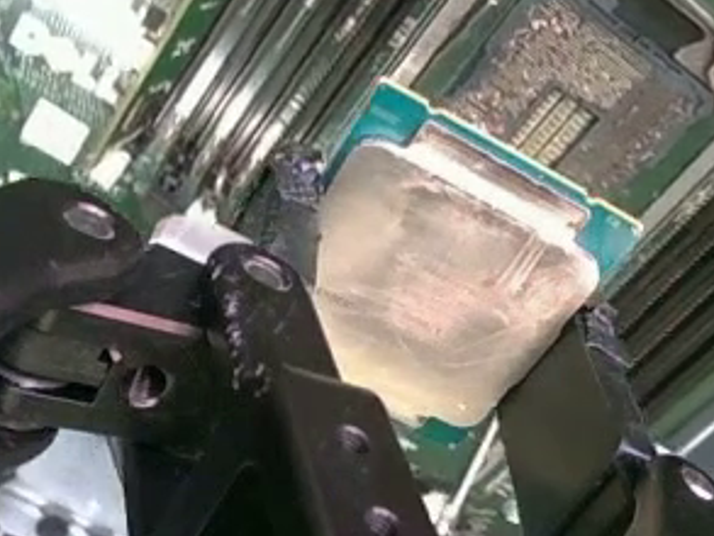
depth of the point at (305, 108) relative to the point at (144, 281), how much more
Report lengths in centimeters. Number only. 11.5
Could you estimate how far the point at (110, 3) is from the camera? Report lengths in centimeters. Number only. 21.7
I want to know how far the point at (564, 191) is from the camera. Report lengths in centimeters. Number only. 14.1
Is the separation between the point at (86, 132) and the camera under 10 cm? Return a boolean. False
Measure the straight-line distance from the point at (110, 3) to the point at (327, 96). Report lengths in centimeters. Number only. 5.2
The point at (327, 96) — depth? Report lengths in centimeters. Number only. 22.5
